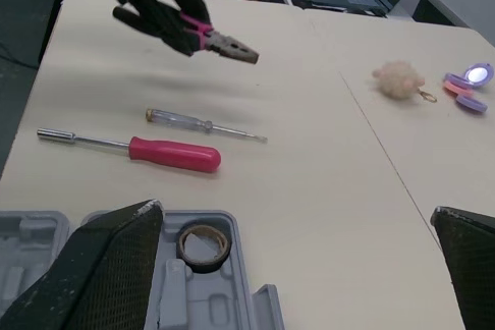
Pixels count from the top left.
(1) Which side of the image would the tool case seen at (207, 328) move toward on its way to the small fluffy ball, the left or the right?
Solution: Right
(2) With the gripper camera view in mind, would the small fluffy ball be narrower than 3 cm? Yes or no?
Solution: No
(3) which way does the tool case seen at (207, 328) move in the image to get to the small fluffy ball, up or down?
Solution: Up
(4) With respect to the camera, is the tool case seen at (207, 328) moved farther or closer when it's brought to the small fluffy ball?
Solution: Farther
